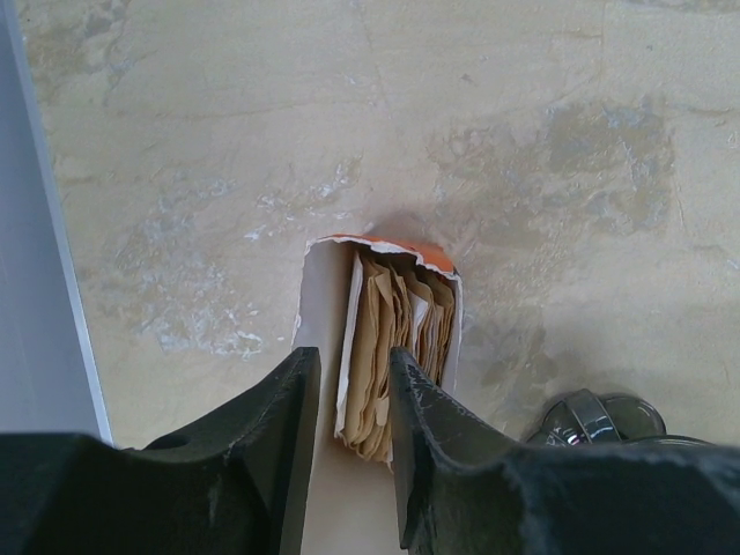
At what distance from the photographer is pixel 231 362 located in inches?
12.00

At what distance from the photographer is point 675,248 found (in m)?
0.27

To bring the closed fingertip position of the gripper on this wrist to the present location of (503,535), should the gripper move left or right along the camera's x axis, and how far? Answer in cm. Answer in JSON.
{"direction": "right", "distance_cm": 1.8}

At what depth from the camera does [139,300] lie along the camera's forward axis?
1.005ft

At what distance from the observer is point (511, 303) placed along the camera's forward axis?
284 mm

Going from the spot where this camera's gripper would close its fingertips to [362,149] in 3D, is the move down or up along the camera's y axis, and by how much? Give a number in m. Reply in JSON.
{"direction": "up", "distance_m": 0.107}

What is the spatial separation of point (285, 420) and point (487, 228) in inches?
8.59

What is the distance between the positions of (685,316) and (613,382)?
0.06 meters

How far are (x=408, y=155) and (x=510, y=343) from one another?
0.14 metres

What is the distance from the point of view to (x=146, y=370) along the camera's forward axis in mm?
311

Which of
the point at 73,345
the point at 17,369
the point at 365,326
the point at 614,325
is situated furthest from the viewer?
the point at 73,345

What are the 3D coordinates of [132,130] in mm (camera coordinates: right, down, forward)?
(-161, -100, 295)

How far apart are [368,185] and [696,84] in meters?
0.20

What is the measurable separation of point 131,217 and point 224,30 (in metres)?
0.14

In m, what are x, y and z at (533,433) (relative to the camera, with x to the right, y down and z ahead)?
(0.103, 0.099, 0.291)

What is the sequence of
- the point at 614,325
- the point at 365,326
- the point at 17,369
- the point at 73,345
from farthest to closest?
the point at 73,345 → the point at 17,369 → the point at 614,325 → the point at 365,326

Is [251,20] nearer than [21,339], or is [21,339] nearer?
[251,20]

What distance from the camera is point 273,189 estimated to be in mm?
290

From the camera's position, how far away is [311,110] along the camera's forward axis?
0.28 m

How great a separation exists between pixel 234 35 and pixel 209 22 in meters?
0.02

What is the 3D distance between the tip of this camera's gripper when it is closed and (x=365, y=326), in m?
0.03

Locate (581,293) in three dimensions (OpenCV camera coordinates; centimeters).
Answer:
(12.8, 0.7, 27.9)

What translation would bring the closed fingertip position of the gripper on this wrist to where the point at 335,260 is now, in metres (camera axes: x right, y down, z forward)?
(-0.007, -0.032, 0.019)

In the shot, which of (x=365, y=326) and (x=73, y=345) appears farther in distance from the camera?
(x=73, y=345)

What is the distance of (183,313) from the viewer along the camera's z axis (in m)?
0.30

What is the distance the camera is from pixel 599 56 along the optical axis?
264mm

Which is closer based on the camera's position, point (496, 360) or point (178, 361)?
point (496, 360)
